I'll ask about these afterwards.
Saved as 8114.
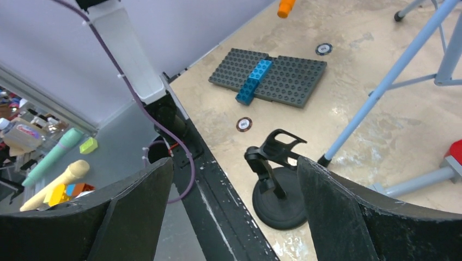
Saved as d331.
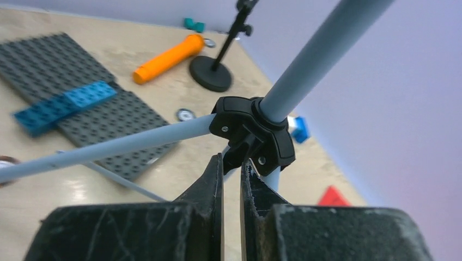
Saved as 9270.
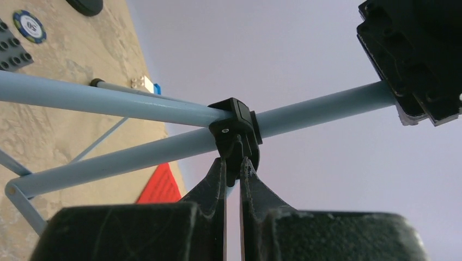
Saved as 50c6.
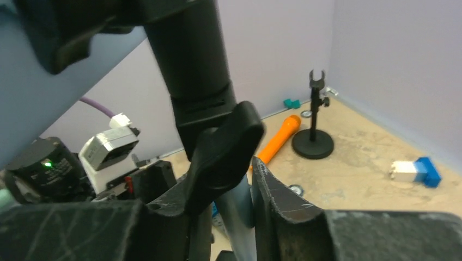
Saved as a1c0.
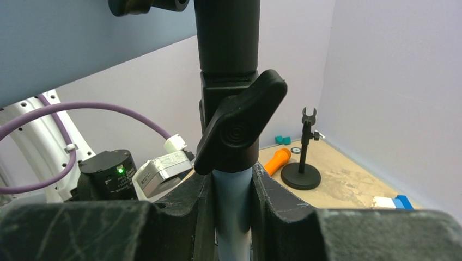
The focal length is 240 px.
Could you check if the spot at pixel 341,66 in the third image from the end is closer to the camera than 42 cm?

Nope

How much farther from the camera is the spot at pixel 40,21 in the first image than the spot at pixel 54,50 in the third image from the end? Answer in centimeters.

23.7 cm

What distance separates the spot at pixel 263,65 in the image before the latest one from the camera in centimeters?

Approx. 74.9 cm

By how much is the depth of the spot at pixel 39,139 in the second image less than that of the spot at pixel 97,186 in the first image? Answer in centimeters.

32.7 cm

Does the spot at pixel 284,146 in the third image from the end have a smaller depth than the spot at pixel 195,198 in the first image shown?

Nope

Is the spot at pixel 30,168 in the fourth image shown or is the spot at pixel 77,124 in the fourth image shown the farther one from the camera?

The spot at pixel 77,124 in the fourth image shown

